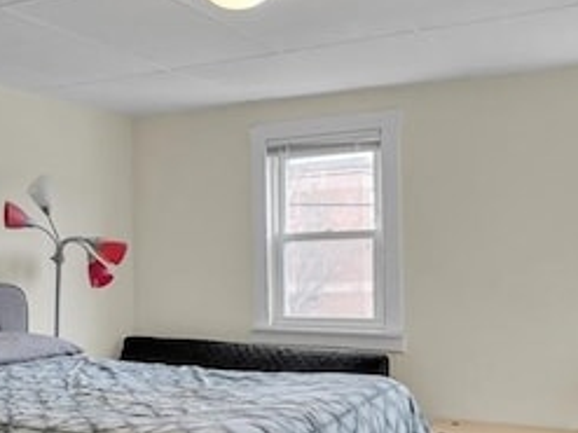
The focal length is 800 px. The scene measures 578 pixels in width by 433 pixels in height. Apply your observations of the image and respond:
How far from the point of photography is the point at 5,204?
4.43 metres

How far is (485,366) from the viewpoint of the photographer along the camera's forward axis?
4.73 meters

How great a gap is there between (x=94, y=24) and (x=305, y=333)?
8.05ft

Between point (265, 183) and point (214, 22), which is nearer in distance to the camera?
point (214, 22)

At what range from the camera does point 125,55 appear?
4.06 meters

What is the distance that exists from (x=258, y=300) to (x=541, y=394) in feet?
5.70

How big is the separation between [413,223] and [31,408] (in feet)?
9.68

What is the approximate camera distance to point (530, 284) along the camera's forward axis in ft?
15.4

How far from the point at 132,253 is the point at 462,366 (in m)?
2.33

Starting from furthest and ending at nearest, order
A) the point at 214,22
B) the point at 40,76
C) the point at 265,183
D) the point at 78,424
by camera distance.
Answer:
the point at 265,183 > the point at 40,76 > the point at 214,22 > the point at 78,424

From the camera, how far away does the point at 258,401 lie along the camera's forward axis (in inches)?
108

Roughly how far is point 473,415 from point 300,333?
1121 millimetres

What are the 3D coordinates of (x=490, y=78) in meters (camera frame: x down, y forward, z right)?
(-0.74, 4.84, 1.07)

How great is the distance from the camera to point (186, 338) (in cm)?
542

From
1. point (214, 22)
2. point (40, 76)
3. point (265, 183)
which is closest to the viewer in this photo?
point (214, 22)

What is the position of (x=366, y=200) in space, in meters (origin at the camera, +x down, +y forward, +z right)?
(-0.09, 5.16, 0.45)

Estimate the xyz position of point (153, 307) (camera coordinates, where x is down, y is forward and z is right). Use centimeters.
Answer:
(64, 560, -96)

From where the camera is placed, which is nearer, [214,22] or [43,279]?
[214,22]

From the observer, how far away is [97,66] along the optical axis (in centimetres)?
425

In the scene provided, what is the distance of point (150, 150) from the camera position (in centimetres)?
568

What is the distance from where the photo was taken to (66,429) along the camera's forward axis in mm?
2203

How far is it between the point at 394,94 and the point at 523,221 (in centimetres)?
104

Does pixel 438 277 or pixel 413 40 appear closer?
pixel 413 40
